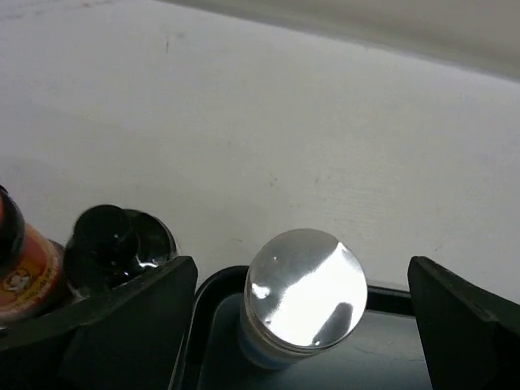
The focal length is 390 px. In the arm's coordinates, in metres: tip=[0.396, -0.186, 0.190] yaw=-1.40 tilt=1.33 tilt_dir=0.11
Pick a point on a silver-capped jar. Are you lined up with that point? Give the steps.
Silver-capped jar: at (305, 287)
Where the gripper would land if lowered straight down: (285, 289)
Gap right in the image ≈ 0.009 m
Gap up in the image ≈ 0.001 m
Image right, in the arm's axes = (cos(yaw), sin(yaw)) = (cos(-1.40), sin(-1.40)) = (0.170, -0.985)
Image up, in the arm's axes = (-sin(yaw), cos(yaw)) = (0.985, 0.170)
Move = gap right × image right + gap up × image up = 0.009 × (0.170, -0.985) + 0.001 × (0.985, 0.170) = (0.003, -0.009) m
New position = tip + move = (0.396, -0.186) + (0.003, -0.009) = (0.399, -0.195) m
Length of the move = √(0.003² + (-0.009)²) = 0.009 m
Lined up (within 0.02 m)? 0.009 < 0.02, so yes
